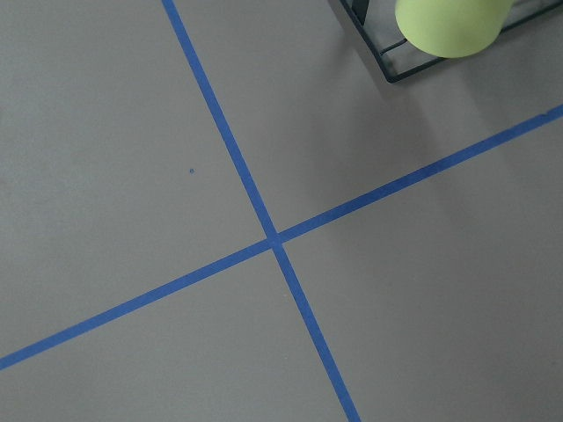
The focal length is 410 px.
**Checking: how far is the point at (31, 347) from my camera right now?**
around 15.1 in

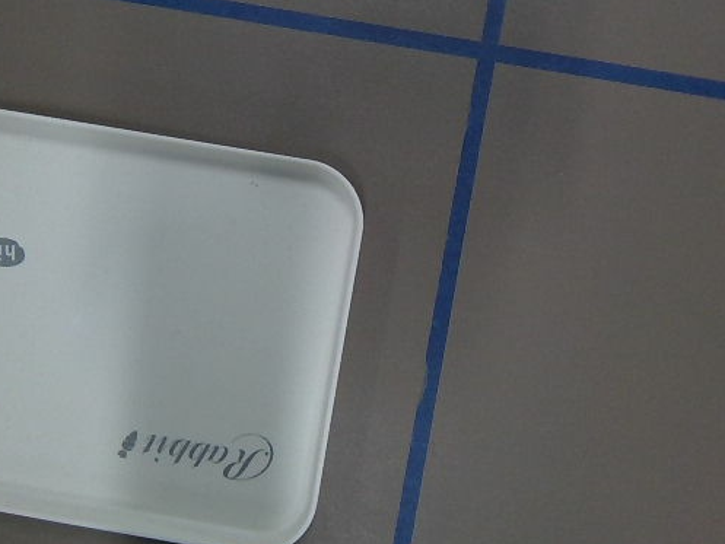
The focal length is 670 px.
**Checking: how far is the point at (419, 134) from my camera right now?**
around 15.2 in

